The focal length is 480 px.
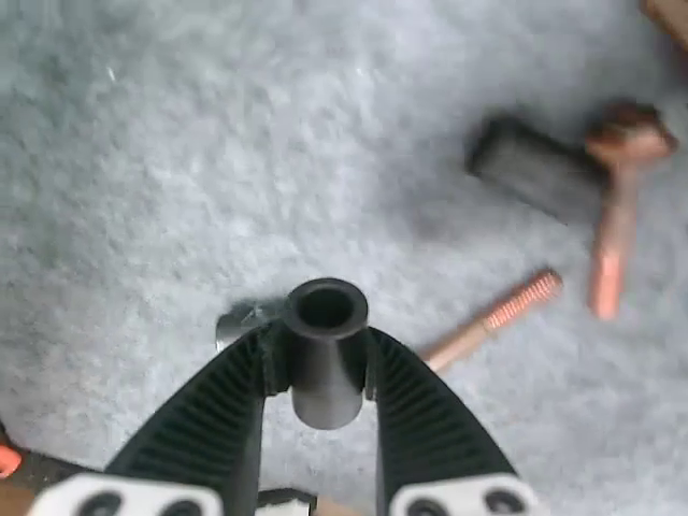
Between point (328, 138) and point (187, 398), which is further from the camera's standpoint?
point (328, 138)

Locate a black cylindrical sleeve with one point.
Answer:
(325, 348)

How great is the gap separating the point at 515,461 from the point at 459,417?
0.545 feet

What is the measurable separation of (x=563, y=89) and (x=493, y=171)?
0.096ft

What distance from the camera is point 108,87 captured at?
0.129 m

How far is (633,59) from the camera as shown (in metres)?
0.122

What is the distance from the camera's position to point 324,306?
4.73 inches

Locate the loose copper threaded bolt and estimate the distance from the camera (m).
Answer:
(489, 318), 0.169 m

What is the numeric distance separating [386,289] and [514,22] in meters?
0.091

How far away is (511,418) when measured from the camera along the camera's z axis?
0.213 m

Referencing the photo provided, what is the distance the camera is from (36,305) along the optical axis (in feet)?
0.584

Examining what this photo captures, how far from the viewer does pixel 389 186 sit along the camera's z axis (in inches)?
5.74

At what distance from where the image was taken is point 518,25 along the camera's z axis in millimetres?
118

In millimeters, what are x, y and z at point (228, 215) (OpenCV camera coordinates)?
(-40, -14, 153)

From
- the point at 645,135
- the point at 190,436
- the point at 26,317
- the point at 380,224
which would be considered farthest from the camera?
the point at 26,317

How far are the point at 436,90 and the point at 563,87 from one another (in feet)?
0.107

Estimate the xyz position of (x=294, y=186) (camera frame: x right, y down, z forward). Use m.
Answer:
(-0.018, -0.022, 0.146)

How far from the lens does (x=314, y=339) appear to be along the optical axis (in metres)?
0.104

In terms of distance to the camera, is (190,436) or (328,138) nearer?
(190,436)
